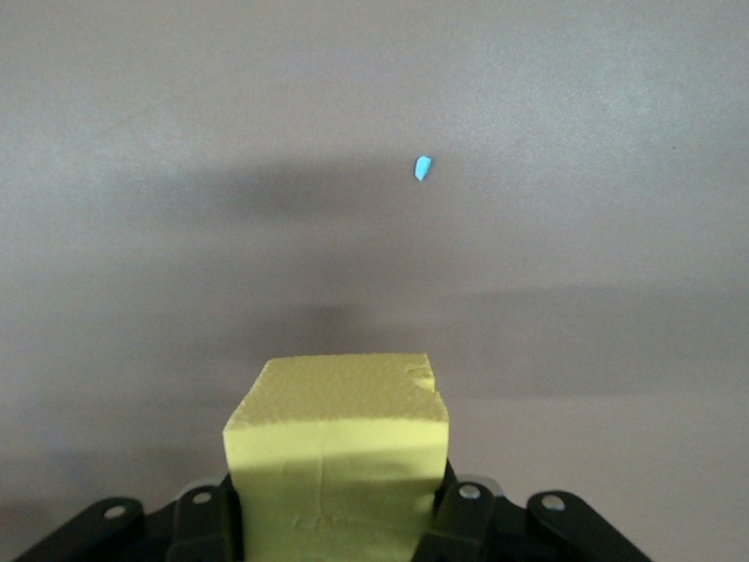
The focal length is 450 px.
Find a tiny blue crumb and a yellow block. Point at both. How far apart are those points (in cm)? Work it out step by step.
Tiny blue crumb: pixel (423, 163), depth ≈ 23.7 cm
Yellow block: pixel (336, 438), depth ≈ 11.4 cm
Gap in the image plane ≈ 10.7 cm
Depth gap = 23.7 - 11.4 = 12.3 cm
Straight-line distance = √(gap in the image plane² + depth gap²) = √(10.7² + 12.3²) = 16.3 cm
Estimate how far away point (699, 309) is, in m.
0.243
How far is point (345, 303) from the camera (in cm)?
26.5
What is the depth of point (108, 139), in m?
0.255
